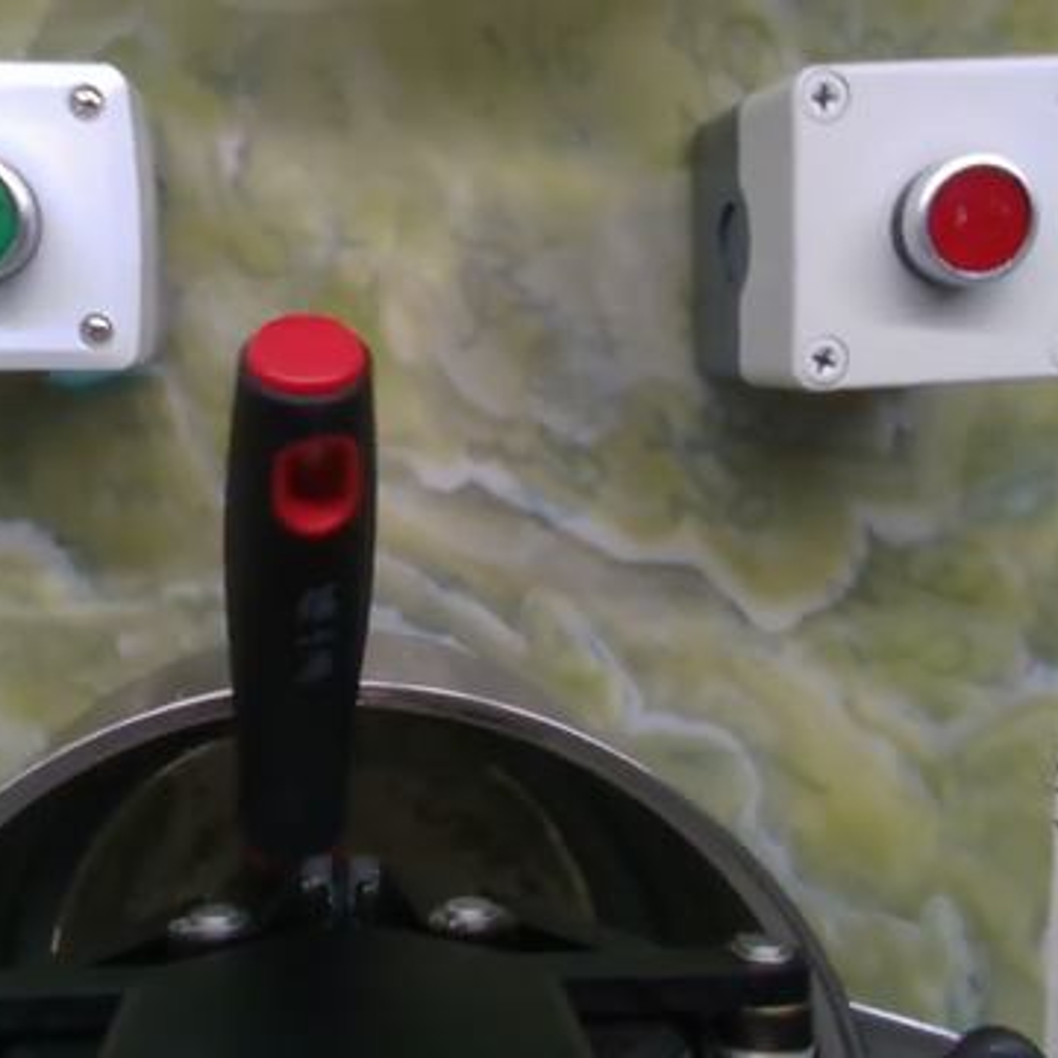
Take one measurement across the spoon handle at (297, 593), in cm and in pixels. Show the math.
Real size ≈ 2.3 cm
Opposite edges: (227, 593), (368, 593)
Size in pixels = 368 - 227 = 141 px
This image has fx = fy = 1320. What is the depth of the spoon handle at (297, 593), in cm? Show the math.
Distance from the camera = focal length * real size / size in pixels = 1320 * 2.3 / 141 = 21.5 cm
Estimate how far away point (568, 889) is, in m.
0.397
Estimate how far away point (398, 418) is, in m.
0.395
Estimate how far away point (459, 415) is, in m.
0.395
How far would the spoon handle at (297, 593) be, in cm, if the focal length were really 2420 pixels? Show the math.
Distance from the camera = focal length * real size / size in pixels = 2420 * 2.3 / 141 = 39.5 cm
